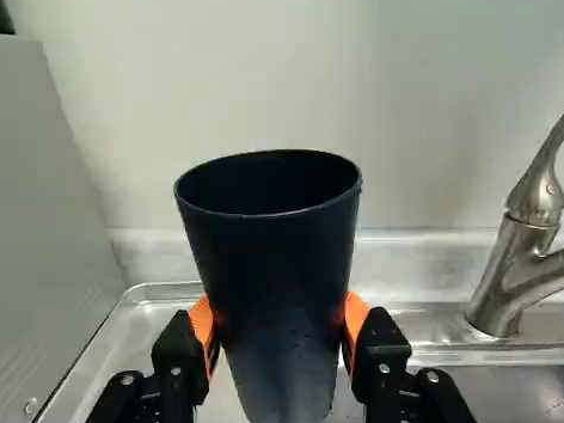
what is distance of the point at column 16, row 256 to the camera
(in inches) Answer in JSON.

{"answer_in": 8.9}

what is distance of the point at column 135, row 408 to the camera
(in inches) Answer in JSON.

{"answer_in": 4.1}

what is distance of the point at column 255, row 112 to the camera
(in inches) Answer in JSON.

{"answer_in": 14.0}

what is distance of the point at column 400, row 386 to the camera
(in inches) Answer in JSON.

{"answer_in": 4.3}

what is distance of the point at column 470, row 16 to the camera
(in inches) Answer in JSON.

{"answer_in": 12.7}

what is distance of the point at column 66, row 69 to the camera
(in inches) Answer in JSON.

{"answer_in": 13.2}

